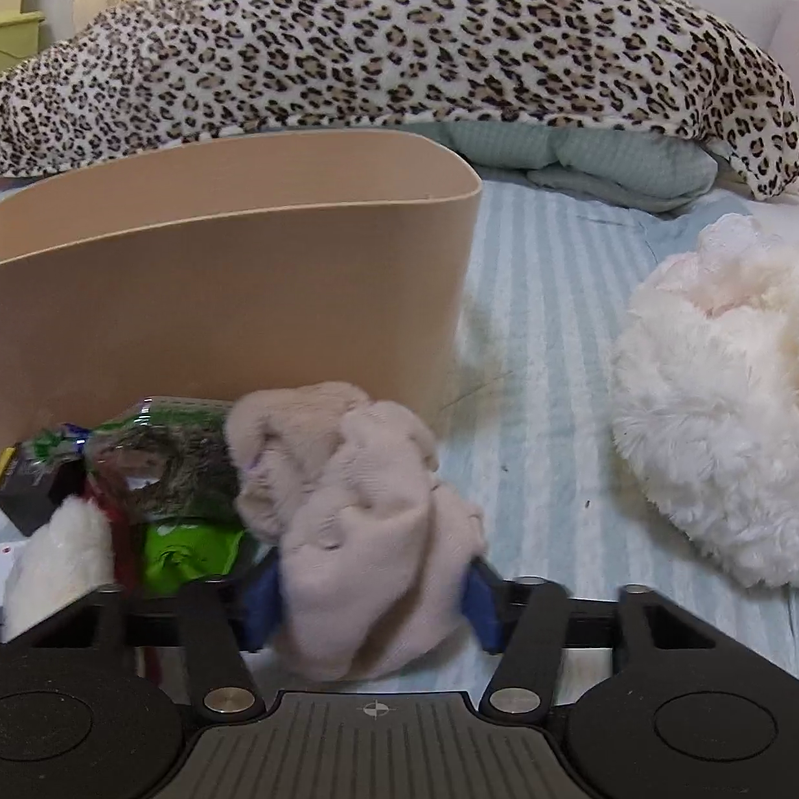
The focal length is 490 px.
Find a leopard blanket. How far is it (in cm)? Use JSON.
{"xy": [163, 70], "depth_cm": 48.0}
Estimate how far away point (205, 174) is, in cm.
27.7
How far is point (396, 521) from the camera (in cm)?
11.1
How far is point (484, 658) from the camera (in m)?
0.155
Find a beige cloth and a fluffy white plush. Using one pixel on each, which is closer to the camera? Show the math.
Beige cloth: pixel (379, 544), depth ≈ 11.0 cm
Fluffy white plush: pixel (753, 394), depth ≈ 14.2 cm
Depths: 11.0 < 14.2
Closer: beige cloth
